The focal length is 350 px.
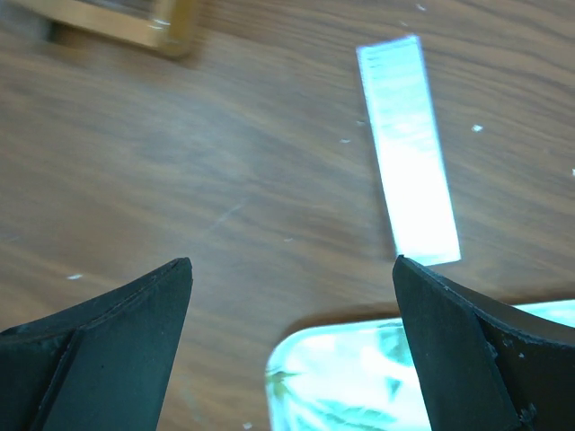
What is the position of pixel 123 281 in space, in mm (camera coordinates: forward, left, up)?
(327, 159, -56)

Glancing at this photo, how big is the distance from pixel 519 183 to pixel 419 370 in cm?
23.4

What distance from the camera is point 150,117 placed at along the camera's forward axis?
31.8cm

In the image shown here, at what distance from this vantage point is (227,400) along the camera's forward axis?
321mm

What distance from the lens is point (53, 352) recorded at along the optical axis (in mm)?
65

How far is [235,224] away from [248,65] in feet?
0.457

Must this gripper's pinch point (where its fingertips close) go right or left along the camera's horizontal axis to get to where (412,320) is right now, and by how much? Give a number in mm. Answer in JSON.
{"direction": "right", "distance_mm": 43}

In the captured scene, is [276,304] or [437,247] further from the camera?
[276,304]

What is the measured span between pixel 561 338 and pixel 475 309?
0.027m

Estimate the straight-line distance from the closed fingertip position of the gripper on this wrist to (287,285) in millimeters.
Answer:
166

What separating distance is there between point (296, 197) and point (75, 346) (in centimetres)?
24.4

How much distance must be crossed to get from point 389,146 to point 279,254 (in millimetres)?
128

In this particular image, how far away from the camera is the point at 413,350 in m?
0.125

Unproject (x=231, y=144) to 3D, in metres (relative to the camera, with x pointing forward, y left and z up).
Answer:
(0.311, 0.056, 0.068)

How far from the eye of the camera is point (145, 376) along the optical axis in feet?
0.344

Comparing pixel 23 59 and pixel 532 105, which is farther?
pixel 23 59

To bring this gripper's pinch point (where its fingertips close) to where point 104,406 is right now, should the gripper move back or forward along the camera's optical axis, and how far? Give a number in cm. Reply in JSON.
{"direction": "back", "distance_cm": 6.7}

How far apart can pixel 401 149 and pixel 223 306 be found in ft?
0.660

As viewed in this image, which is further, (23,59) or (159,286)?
(23,59)

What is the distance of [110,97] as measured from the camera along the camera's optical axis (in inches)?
12.65

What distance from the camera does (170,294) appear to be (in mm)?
124

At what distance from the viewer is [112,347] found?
0.086m

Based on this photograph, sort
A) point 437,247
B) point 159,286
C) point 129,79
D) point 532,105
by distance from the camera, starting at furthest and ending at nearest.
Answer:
1. point 129,79
2. point 532,105
3. point 437,247
4. point 159,286

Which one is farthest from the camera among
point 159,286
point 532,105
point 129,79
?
point 129,79

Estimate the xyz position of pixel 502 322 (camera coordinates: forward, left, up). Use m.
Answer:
(0.077, -0.046, -0.022)

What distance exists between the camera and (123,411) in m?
0.092

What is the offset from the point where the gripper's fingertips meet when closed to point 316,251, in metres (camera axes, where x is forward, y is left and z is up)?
(0.157, -0.021, -0.009)
